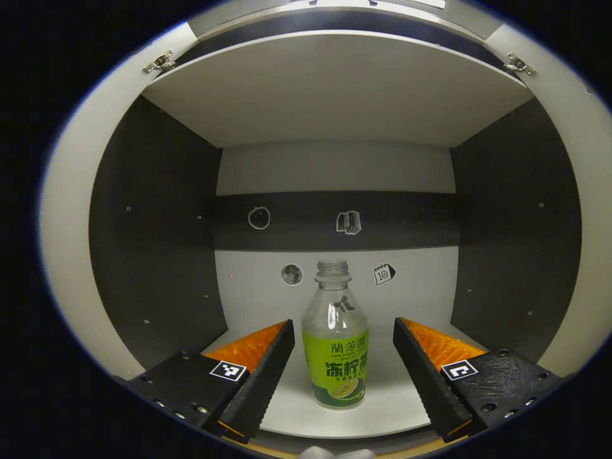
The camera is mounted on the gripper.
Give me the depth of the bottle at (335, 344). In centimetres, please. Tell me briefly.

Along the camera's viewing axis, the bottle at (335, 344) is 13.0 cm out.

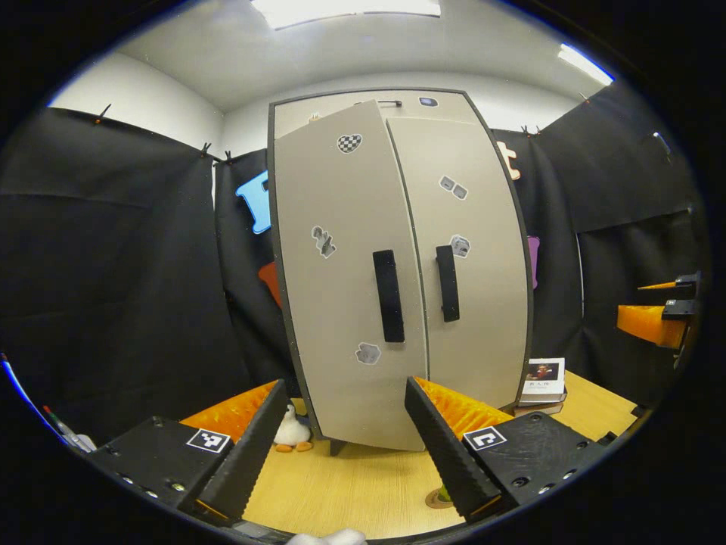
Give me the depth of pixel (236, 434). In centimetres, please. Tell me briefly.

Along the camera's viewing axis, pixel (236, 434) is 7.1 cm out.

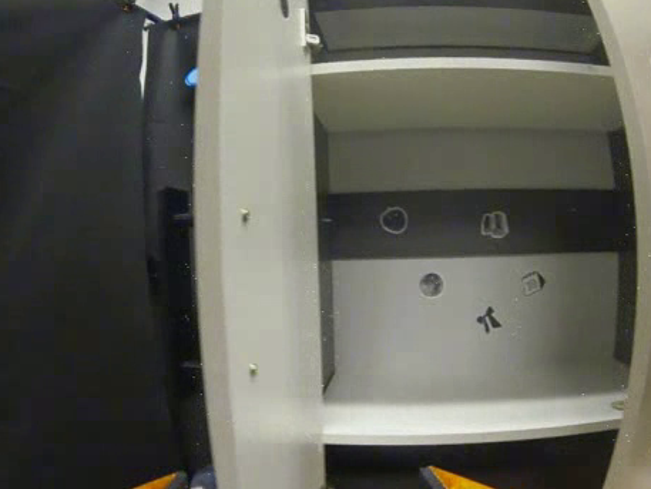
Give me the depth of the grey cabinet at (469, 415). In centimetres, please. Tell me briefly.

Along the camera's viewing axis, the grey cabinet at (469, 415) is 49.6 cm out.

